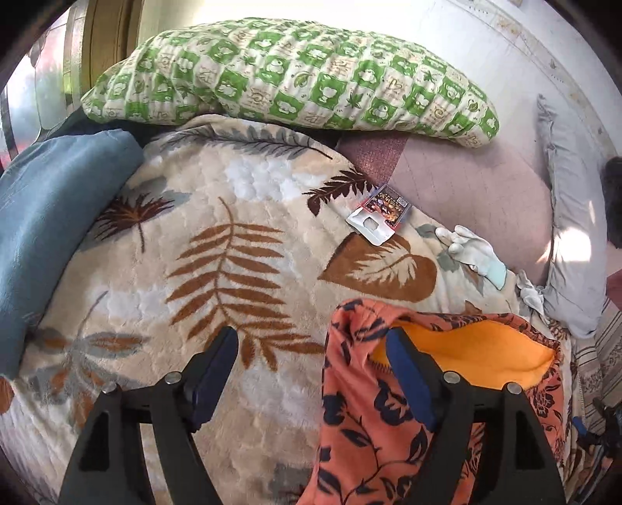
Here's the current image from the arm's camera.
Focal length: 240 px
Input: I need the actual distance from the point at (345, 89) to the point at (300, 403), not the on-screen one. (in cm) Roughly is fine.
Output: ~34cm.
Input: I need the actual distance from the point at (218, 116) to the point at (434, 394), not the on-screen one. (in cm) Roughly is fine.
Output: ~38cm.
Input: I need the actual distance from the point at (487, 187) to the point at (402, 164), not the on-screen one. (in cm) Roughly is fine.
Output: ~17cm.
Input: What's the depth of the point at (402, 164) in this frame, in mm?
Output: ~349mm.
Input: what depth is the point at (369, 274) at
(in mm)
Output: ~263mm.
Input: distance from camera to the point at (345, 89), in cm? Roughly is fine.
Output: ~23cm.
